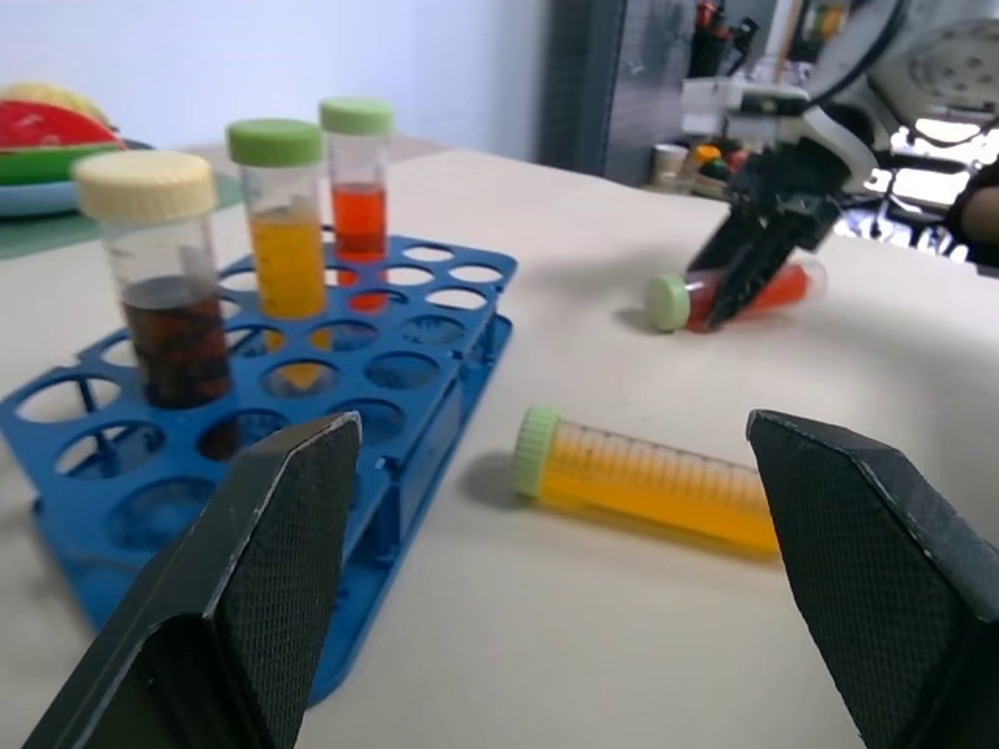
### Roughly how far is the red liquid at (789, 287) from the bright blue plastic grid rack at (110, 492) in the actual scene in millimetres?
385

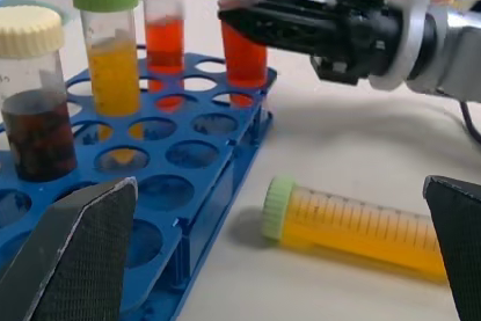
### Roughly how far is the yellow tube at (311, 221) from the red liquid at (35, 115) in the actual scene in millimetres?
147

